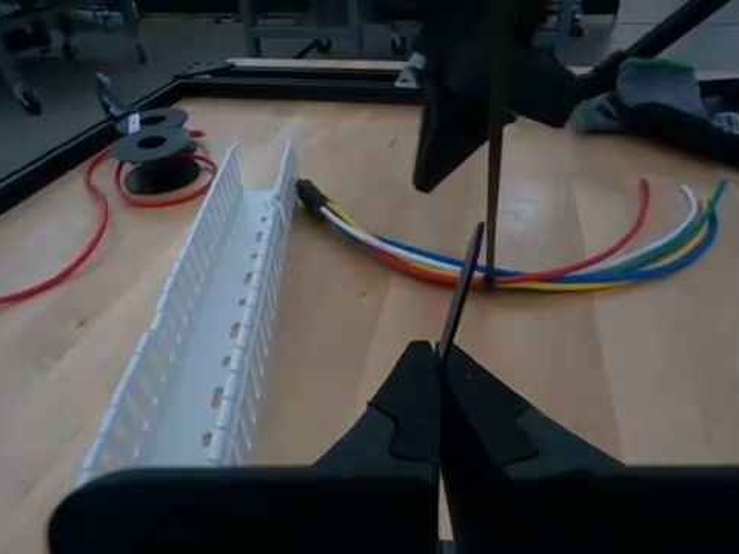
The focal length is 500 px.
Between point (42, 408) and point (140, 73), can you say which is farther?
point (140, 73)

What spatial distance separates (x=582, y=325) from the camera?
0.943 ft

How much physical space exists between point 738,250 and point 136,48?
412.9 centimetres

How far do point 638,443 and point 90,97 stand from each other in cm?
346.7

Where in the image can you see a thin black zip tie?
(459, 293)

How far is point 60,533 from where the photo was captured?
0.04 meters

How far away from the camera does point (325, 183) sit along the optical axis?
1.460ft

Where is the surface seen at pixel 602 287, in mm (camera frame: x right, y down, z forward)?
(149, 6, 310)

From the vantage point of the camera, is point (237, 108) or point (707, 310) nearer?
point (707, 310)

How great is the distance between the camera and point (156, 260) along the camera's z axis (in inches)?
14.34

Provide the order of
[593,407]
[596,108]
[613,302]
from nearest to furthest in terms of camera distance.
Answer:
[593,407], [613,302], [596,108]

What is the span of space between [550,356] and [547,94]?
13.7 centimetres

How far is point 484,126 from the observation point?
0.32 meters

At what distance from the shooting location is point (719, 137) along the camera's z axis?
0.43 metres

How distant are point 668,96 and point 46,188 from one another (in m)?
0.59

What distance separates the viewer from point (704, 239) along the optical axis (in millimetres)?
343

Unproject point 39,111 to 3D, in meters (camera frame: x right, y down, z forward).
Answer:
(-1.828, -0.917, 2.841)

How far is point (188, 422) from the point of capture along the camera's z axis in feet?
0.82
